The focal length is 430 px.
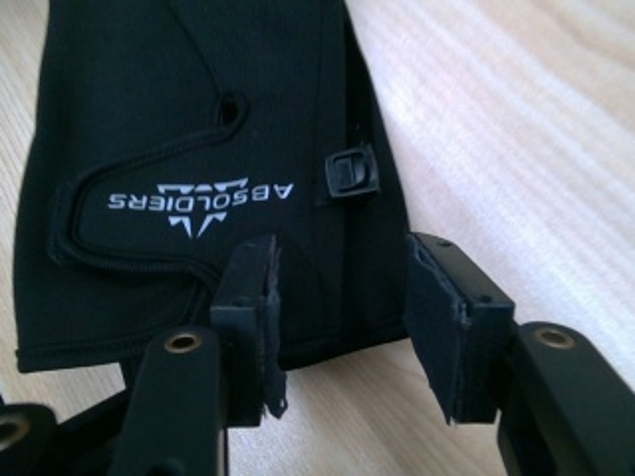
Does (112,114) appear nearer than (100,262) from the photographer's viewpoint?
No

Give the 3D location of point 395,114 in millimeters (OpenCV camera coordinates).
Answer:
(27, -43, 149)

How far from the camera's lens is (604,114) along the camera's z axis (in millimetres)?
143

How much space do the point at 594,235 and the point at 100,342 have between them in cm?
14.0

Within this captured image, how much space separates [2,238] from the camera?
0.491 ft

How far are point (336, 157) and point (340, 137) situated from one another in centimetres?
1.2

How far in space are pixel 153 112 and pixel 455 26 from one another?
110 mm

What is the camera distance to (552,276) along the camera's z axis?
0.429ft

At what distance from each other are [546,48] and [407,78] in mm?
49

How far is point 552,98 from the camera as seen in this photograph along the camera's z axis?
146 mm

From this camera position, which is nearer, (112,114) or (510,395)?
(510,395)

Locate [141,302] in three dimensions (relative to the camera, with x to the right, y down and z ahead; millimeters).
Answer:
(-40, 15, 96)

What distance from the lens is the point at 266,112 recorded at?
0.12 m

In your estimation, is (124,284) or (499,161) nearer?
(124,284)

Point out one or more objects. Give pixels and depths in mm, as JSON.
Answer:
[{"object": "cuff strap", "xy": [199, 199], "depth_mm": 106}, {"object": "small black buckle", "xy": [350, 171], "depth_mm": 109}]

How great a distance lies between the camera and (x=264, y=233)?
0.10 metres

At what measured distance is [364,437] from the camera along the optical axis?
4.85 inches

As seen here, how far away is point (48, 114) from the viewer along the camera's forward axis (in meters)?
0.12
